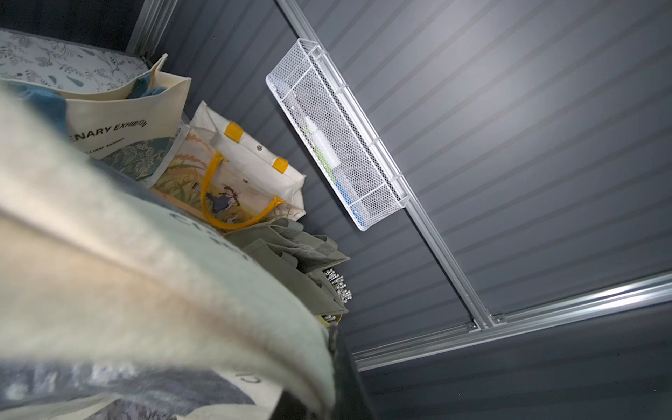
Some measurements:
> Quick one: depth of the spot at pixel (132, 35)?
approx. 0.708 m
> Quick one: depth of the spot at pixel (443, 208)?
approx. 0.573 m
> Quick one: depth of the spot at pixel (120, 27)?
approx. 0.673 m
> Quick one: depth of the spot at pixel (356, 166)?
approx. 0.525 m
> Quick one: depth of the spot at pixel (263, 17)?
approx. 0.607 m
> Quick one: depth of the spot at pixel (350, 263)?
approx. 0.721 m
